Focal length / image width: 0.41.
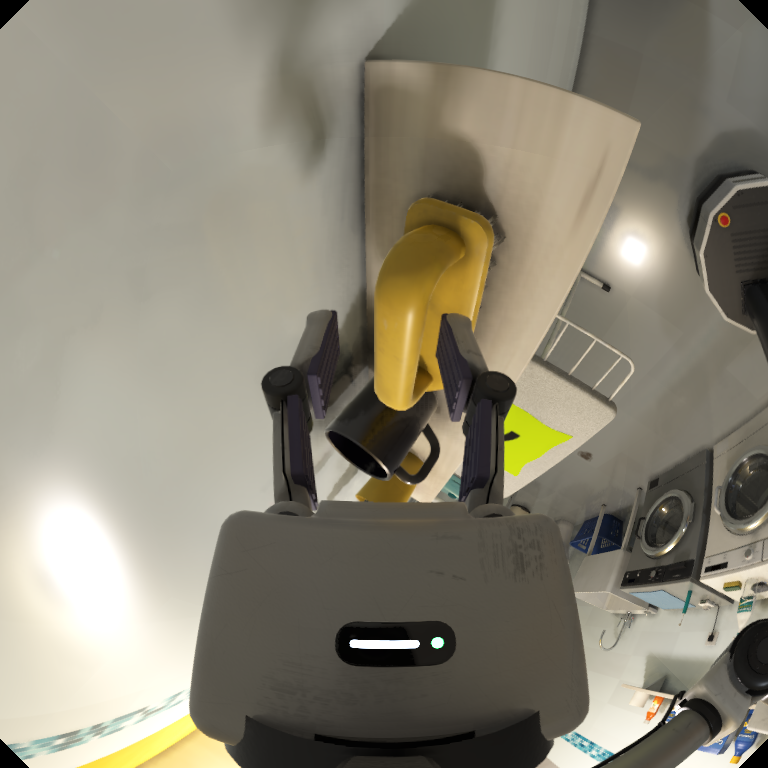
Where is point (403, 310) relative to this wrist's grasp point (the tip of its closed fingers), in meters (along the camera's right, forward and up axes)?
(0.006, -0.001, 0.017)

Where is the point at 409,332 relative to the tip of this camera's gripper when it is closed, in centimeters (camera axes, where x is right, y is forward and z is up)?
(1.0, 0.9, 0.9)

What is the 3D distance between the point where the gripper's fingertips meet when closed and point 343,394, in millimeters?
218

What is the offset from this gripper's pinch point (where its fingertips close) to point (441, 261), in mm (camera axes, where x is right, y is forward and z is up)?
(23, -8, 38)

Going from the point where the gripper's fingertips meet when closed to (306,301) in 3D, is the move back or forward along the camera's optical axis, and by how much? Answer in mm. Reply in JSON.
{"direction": "forward", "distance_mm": 73}

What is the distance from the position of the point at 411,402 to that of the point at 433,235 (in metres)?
0.115

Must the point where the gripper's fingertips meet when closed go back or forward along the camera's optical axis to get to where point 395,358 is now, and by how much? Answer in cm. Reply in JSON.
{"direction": "forward", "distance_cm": 2.8}

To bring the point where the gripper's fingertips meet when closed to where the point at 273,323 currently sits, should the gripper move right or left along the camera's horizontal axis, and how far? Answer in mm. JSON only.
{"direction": "left", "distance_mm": 73}

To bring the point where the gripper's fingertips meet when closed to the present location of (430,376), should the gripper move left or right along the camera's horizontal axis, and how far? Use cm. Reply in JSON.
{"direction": "right", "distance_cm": 3.3}

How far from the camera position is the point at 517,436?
85.6 centimetres

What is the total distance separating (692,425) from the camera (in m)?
1.187

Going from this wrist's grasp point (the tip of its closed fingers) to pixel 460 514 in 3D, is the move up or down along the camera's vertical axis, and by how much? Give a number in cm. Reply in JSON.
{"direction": "down", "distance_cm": 4.2}

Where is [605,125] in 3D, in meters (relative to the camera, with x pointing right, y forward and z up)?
(0.099, 0.081, 0.115)

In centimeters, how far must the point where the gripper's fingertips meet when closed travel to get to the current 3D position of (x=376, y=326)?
2.5

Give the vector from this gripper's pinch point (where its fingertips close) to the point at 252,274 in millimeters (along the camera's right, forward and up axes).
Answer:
(-74, 19, 45)

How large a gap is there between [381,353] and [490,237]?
83mm

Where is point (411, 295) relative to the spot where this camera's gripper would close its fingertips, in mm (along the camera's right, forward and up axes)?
(10, -6, 23)

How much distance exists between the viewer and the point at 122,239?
8.2 cm

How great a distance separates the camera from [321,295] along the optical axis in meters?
0.220

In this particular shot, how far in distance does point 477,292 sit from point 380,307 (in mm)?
58
